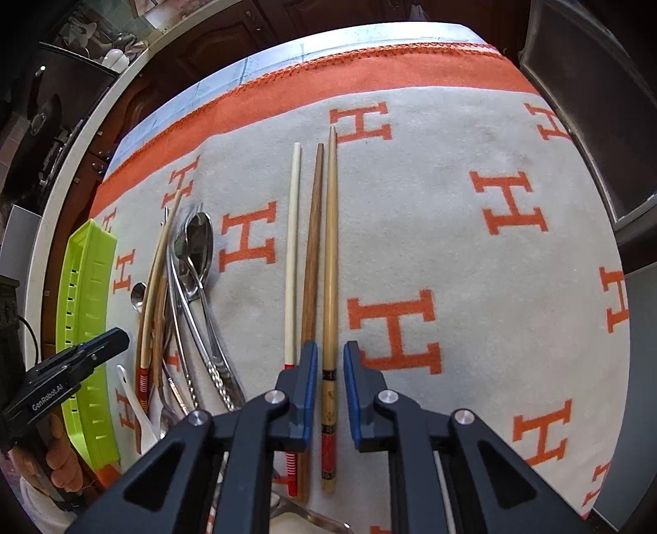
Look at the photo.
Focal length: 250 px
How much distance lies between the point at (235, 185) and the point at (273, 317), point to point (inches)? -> 4.3 in
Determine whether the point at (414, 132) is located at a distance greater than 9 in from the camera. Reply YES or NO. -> NO
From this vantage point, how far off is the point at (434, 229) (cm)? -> 13.0 cm
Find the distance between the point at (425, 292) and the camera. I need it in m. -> 0.125 m
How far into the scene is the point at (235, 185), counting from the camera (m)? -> 0.175 m
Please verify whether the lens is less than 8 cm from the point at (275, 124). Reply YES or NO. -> NO
